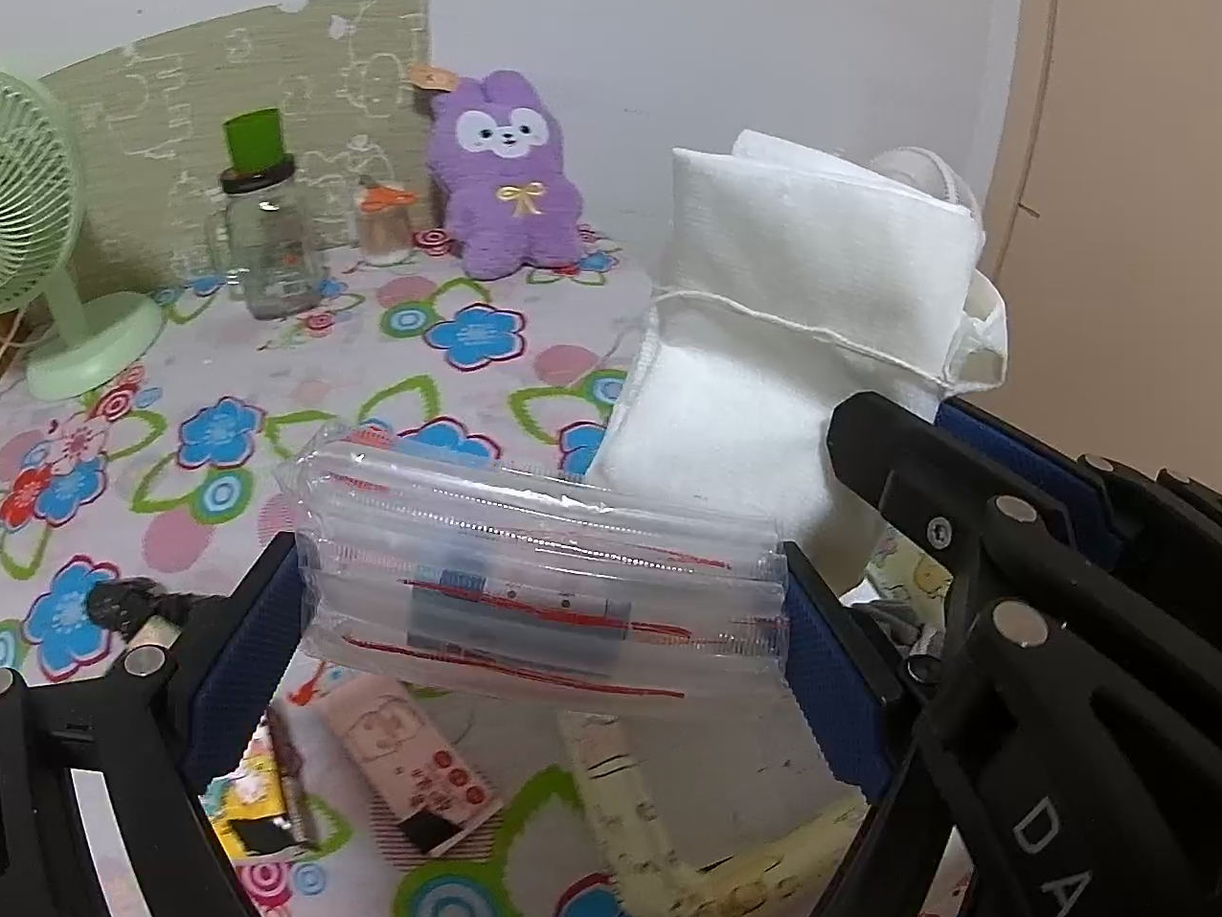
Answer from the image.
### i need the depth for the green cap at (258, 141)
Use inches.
16.8 in

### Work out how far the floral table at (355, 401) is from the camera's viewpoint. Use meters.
0.417 m

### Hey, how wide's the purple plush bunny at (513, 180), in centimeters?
12.6 cm

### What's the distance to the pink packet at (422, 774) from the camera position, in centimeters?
20.7 cm

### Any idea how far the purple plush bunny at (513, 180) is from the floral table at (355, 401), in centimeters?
25.3 cm

